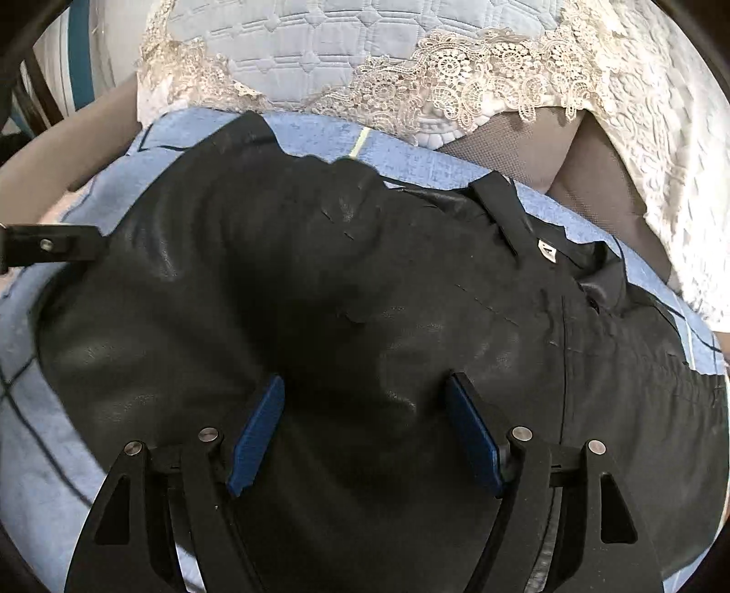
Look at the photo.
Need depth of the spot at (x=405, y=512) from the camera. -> Roughly 8.3 centimeters
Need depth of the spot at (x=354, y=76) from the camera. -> Roughly 22.9 centimeters
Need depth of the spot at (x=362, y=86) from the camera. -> Roughly 23.5 centimeters
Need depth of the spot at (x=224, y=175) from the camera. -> Roughly 14.6 centimeters
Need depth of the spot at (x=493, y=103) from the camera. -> Roughly 20.6 centimeters
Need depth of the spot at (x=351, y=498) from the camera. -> Roughly 8.7 centimeters
